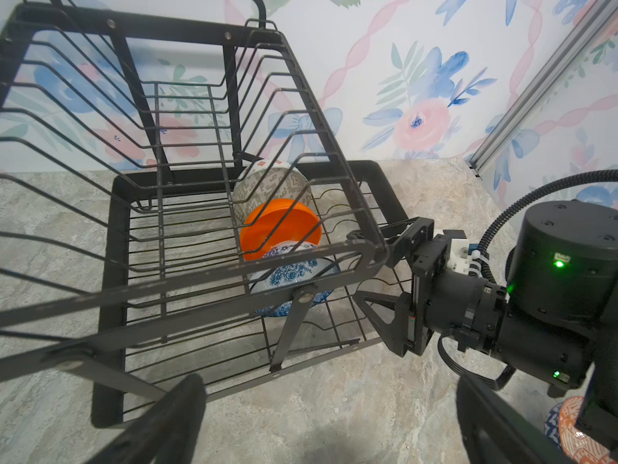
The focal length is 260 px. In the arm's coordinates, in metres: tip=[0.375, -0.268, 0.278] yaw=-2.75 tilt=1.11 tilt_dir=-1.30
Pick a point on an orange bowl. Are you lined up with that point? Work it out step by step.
Orange bowl: at (279, 207)
Going straight down, the gripper lands at: (276, 426)
Error right in the picture ≈ -0.029 m
Error up in the picture ≈ 0.210 m
Picture right, in the arm's axes = (cos(yaw), sin(yaw)) = (cos(-2.75), sin(-2.75)) = (-0.924, -0.382)
Picture up, in the arm's axes = (-sin(yaw), cos(yaw)) = (0.382, -0.924)
Move = error right × picture right + error up × picture up = -0.029 × (-0.924, -0.382) + 0.210 × (0.382, -0.924) = (0.107, -0.183) m
Target = tip + move = (0.375, -0.268) + (0.107, -0.183) = (0.482, -0.451) m
Length of the move = √(0.107² + (-0.183)²) = 0.212 m
Lined up (within 0.02 m)? 0.212 ≥ 0.02, so no
